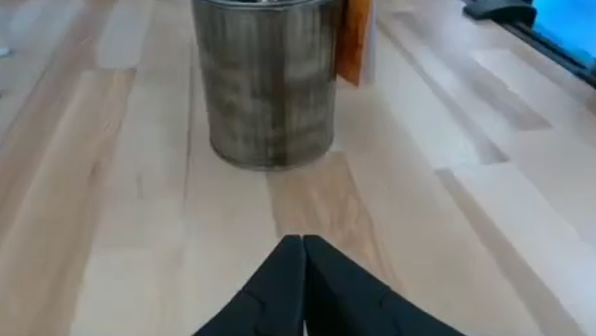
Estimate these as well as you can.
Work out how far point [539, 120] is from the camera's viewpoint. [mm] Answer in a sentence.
It's 305 mm away.
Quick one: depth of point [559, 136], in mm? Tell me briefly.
About 290 mm.
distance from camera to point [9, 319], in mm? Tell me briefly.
About 181 mm.
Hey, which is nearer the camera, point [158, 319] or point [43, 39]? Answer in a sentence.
Point [158, 319] sits closer.
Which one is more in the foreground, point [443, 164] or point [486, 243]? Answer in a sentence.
That would be point [486, 243].
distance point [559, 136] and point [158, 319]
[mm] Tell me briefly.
Looks like 267 mm.
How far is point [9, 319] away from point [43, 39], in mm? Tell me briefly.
Just about 380 mm.
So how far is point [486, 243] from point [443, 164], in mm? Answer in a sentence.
It comes to 64 mm.
